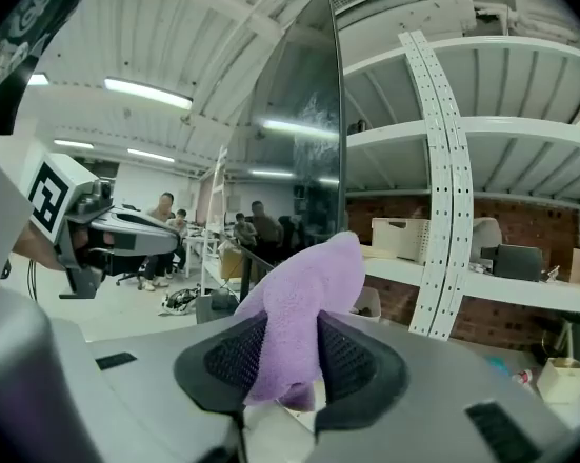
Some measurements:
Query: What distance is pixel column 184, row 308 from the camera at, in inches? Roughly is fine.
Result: 71 in
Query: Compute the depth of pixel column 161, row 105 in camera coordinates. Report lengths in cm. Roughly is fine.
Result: 196 cm
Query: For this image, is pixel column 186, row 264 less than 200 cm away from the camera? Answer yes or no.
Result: No
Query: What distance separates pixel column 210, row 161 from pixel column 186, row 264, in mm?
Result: 3437 mm
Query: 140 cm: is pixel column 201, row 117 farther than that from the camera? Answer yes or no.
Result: Yes
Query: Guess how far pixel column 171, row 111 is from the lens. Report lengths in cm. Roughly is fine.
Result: 211 cm
